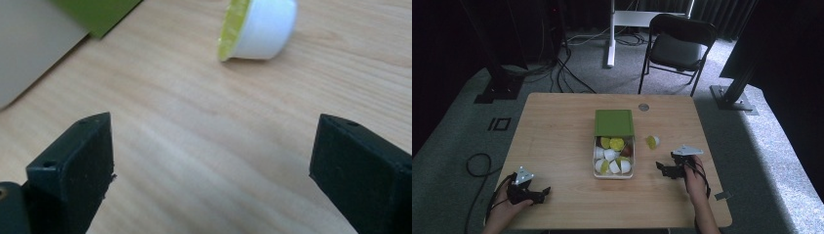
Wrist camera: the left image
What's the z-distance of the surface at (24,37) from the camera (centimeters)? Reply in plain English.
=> Measured from the camera, the surface at (24,37) is 14.5 centimeters away.
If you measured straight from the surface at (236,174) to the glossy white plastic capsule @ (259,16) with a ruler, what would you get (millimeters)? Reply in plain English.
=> The distance separating the surface at (236,174) and the glossy white plastic capsule @ (259,16) is roughly 85 millimeters.
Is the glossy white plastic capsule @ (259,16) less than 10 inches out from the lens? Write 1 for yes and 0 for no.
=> 1
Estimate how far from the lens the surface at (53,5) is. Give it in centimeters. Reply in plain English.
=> From where the picture was taken, the surface at (53,5) is about 14.9 centimeters away.
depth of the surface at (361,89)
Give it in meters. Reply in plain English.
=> Measured from the camera, the surface at (361,89) is 0.168 meters away.
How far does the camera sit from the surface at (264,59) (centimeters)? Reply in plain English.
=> The depth of the surface at (264,59) is 17.9 centimeters.
